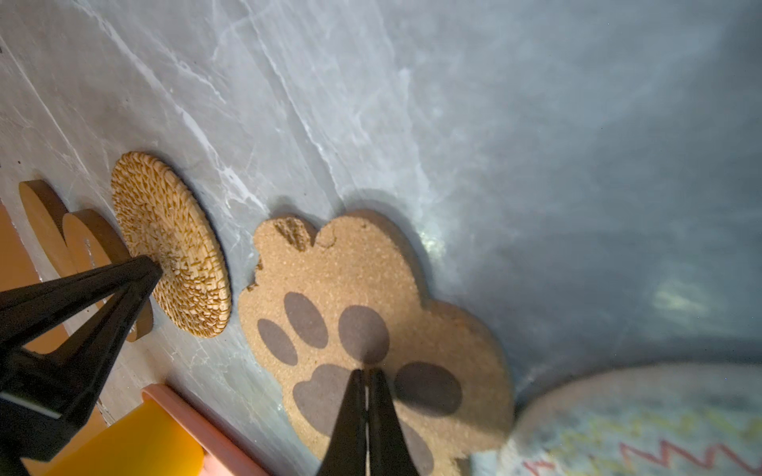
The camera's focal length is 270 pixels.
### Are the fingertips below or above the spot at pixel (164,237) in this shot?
below

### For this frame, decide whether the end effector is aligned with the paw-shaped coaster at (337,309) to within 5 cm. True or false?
true

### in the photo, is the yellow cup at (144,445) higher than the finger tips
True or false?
false

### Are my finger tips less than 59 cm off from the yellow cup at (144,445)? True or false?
true

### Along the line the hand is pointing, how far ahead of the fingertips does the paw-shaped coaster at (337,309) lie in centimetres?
about 1.0 cm

